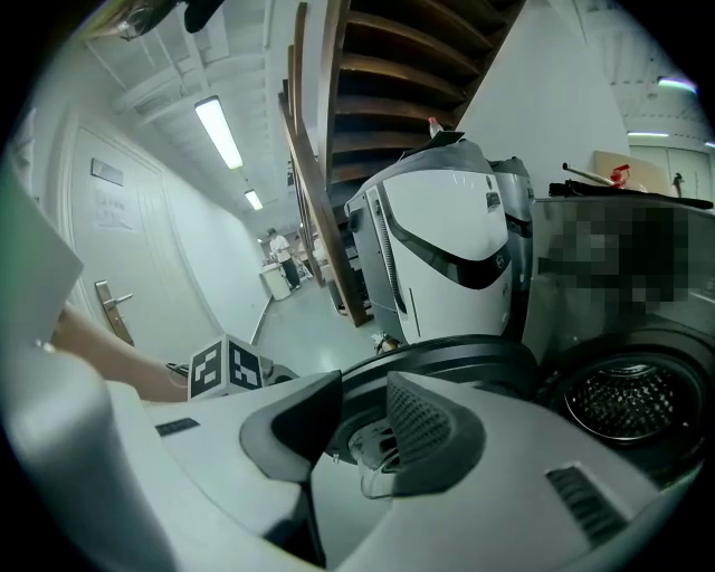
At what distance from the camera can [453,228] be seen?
0.49 metres

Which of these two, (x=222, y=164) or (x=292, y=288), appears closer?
(x=222, y=164)

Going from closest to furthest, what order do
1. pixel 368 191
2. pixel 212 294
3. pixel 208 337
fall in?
pixel 368 191, pixel 208 337, pixel 212 294

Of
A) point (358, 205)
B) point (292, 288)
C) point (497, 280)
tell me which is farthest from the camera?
point (292, 288)

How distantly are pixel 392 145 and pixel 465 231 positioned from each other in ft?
4.34

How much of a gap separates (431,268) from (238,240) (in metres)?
3.81

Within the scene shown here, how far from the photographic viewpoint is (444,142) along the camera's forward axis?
1.641ft

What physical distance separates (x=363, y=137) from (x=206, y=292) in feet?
6.80

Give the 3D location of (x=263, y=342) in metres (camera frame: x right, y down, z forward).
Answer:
(-1.343, 0.775, 2.117)

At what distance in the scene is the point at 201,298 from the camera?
1250 mm

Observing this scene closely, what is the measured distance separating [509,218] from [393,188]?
0.88m

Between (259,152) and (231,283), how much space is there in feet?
7.32

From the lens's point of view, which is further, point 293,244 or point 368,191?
point 293,244

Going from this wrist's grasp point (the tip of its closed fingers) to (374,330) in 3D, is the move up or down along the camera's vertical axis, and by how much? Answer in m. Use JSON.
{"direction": "down", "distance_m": 0.367}

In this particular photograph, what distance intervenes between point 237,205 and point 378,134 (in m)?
4.27

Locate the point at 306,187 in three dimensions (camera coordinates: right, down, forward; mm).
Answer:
(-458, -870, 1314)

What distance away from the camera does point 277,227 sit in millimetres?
4282

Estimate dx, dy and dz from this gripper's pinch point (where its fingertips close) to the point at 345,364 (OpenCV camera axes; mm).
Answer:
(-103, 578, 1191)

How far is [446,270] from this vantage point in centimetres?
53.6

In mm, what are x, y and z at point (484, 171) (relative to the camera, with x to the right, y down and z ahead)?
(460, -426, 467)

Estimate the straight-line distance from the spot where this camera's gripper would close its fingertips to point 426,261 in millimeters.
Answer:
544

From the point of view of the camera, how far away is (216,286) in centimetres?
164.1

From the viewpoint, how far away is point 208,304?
4.258 feet

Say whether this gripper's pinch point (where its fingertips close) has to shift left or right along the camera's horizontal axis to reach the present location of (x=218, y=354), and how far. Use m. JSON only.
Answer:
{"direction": "left", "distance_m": 0.147}

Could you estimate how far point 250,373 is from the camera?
0.543 ft

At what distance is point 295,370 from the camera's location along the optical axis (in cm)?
141.1

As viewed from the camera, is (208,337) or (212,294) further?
(212,294)
